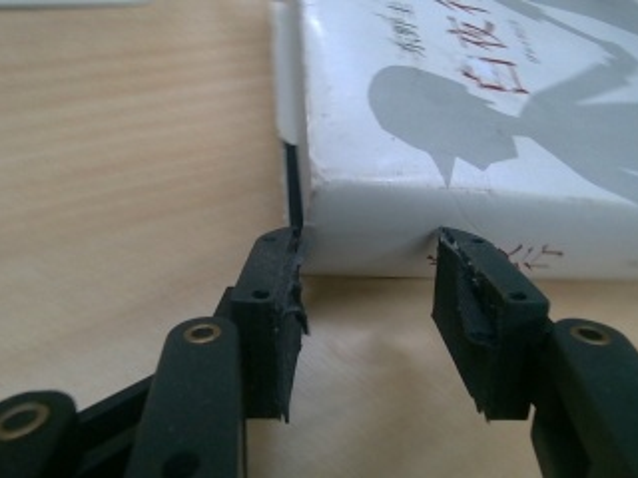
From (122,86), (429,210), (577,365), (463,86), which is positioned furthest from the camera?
(122,86)

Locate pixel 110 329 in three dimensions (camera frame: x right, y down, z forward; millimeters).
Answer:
(-51, 22, 106)

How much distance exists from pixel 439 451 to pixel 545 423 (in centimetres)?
4.3

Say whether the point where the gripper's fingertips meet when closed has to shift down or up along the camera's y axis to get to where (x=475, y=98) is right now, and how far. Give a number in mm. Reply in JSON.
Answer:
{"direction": "up", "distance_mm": 45}

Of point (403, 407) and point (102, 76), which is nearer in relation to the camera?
point (403, 407)

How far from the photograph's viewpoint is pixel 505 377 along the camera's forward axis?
7.2 cm

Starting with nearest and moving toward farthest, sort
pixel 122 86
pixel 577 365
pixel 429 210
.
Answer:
1. pixel 577 365
2. pixel 429 210
3. pixel 122 86

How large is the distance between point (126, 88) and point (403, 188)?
0.380 feet

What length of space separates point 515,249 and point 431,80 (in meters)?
0.05

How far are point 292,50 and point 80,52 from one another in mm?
88

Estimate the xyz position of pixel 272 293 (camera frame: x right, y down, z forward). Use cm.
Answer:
(-0.8, 0.9, 7.1)

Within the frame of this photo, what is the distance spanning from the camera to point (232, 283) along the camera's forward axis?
119 mm

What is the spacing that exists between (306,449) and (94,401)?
0.05 meters

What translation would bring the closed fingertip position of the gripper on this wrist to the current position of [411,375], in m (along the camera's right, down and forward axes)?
(0.014, 0.029, 0.000)

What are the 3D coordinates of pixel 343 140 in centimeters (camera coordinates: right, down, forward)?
(0.5, -2.1, 9.4)

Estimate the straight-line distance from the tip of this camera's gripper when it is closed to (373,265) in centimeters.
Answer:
0.7

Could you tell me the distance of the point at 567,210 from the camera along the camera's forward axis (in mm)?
98

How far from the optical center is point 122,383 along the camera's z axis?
99mm

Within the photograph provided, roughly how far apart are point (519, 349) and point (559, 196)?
44mm

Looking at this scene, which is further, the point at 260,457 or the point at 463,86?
the point at 463,86

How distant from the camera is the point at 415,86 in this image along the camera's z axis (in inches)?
4.37

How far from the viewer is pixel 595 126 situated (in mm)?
121

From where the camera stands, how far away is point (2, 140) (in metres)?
0.13

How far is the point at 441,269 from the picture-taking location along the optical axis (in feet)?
0.30

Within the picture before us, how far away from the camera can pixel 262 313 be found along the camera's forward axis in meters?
0.07

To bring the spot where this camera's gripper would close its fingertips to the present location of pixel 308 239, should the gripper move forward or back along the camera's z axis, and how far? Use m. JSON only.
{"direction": "back", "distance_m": 0.018}
